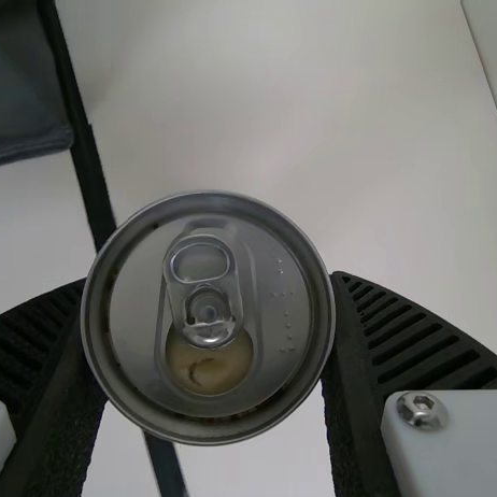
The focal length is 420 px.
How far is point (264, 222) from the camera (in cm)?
9.5
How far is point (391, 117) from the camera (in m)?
0.31
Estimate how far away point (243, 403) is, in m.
0.09
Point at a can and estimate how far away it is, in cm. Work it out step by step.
Position in the image: (209, 301)
Edge pixels: (81, 318), (334, 318)
Size in the image = 334 − 81 = 253 px
Real size ≈ 5.4 cm
Depth = focal length × real size / size in the image = 420 × 5.4 / 253 = 9.0 cm
